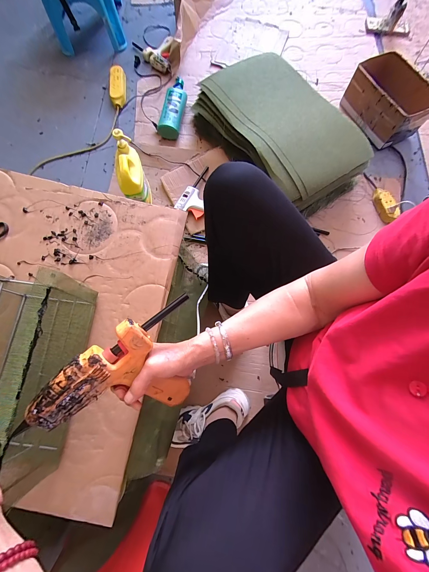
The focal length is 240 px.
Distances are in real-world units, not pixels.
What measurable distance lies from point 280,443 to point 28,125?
1.377 metres

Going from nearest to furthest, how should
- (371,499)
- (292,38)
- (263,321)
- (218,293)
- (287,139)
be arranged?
1. (371,499)
2. (263,321)
3. (218,293)
4. (287,139)
5. (292,38)

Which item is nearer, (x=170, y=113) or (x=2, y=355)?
(x=2, y=355)

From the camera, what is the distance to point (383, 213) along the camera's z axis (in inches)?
33.89

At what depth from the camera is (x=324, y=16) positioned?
1.122 meters

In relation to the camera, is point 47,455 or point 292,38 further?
point 292,38

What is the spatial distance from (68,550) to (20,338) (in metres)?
0.610

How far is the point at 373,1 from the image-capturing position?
3.889ft

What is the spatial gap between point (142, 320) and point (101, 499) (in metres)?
0.287

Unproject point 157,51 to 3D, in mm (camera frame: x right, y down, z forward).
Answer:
(-248, -1018, 1027)

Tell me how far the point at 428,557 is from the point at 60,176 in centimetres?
119.6

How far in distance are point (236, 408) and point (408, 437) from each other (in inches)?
19.34

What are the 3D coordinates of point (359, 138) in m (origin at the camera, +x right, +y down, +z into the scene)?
(0.477, -0.486, 0.780)

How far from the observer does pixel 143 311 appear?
0.449 m

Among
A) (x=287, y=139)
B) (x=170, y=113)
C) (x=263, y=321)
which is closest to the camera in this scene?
(x=263, y=321)

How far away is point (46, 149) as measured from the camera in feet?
3.157

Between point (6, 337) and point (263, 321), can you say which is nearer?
point (263, 321)

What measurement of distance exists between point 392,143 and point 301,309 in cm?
100.8

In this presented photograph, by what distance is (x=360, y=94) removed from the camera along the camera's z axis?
2.967 ft

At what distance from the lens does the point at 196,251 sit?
2.734 ft

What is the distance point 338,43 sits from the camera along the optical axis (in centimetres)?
108.8

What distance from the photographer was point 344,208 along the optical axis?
881 millimetres

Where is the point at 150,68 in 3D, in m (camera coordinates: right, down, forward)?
(-0.274, -0.930, 1.015)
